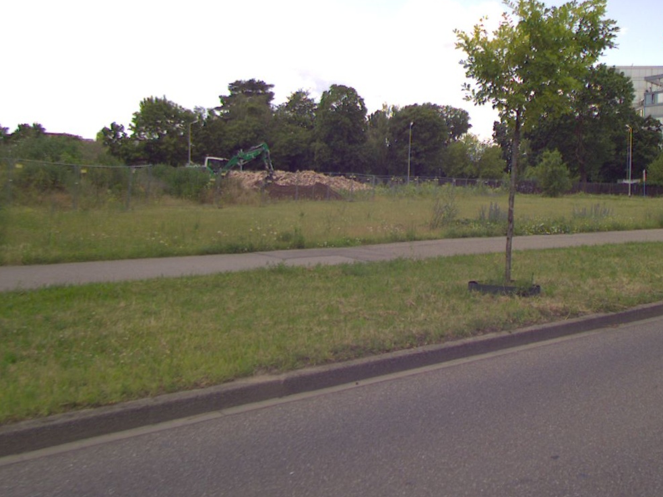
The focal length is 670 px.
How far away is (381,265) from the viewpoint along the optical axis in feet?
37.9

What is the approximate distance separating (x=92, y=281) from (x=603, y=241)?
13031mm

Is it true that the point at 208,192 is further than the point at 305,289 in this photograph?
Yes

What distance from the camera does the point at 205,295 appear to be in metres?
8.47

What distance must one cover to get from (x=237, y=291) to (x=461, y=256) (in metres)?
5.50

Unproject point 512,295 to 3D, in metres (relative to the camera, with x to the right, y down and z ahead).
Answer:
(2.28, 0.57, 8.32)

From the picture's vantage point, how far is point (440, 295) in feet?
27.9

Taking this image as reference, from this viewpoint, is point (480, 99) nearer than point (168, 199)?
Yes

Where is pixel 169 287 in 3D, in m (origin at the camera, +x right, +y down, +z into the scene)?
(-2.15, 0.48, 9.31)

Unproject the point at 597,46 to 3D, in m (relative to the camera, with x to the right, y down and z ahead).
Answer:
(3.69, -2.67, 8.77)

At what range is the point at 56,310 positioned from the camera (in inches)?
302

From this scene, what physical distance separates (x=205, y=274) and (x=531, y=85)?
540 cm

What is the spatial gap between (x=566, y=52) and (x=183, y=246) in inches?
342

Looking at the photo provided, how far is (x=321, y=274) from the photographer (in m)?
10.5

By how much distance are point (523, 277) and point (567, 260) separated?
3.17 meters

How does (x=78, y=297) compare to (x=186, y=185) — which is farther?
(x=186, y=185)

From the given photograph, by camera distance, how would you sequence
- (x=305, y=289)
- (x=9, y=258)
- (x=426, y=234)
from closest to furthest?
(x=305, y=289)
(x=9, y=258)
(x=426, y=234)

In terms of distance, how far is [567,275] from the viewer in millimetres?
10625

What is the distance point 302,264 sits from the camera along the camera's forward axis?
11190 millimetres

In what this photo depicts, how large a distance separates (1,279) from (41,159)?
24904 mm

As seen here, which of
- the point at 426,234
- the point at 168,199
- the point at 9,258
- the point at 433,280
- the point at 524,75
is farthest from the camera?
the point at 168,199

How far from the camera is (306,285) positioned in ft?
30.7

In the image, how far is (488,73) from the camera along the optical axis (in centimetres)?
851
